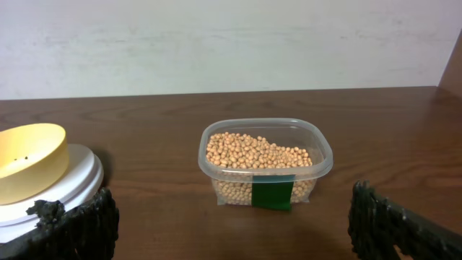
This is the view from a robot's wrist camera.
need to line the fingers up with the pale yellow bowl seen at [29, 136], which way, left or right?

Left.

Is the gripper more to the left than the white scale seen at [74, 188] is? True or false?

False.

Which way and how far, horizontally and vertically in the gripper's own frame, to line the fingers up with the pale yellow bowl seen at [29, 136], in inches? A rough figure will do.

11in left, 3in down.

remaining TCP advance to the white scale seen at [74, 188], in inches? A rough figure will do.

6in.

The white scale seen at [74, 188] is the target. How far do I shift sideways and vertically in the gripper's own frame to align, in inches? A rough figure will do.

7in left, 4in down.

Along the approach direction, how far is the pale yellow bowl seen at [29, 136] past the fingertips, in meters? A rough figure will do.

0.21m.

